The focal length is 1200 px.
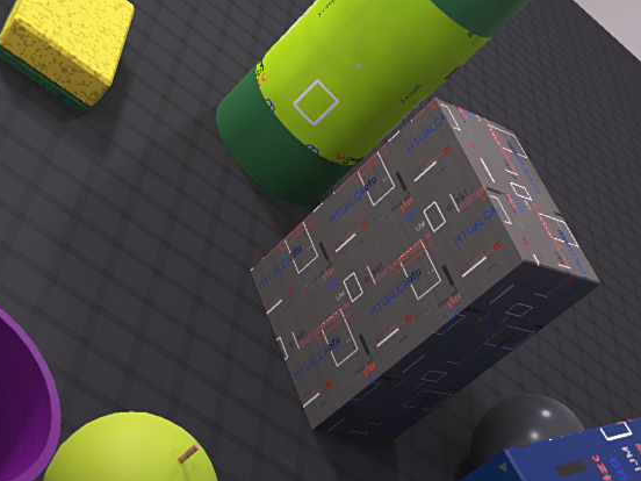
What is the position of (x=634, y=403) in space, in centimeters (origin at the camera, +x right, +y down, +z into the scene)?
(23.8, 12.4, 91.1)

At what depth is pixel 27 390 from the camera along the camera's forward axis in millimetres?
348

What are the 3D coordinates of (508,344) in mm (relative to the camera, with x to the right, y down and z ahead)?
(94, 52, 605)

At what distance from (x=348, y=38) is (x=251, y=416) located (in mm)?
227

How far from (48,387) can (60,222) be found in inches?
9.45

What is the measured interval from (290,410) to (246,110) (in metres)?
0.203

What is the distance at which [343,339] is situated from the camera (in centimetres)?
60.3

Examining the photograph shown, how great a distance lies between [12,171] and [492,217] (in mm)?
229

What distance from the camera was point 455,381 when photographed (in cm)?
62.0

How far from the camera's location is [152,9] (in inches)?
30.52

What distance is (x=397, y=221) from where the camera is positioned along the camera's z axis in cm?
59.3

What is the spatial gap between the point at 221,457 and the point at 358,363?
88 mm

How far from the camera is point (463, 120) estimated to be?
0.597 m

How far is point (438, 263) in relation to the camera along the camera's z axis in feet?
1.873

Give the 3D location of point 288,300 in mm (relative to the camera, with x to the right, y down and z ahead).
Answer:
(-17, 32, 635)

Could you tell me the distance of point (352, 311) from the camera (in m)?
0.602

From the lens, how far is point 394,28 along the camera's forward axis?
66.6 centimetres
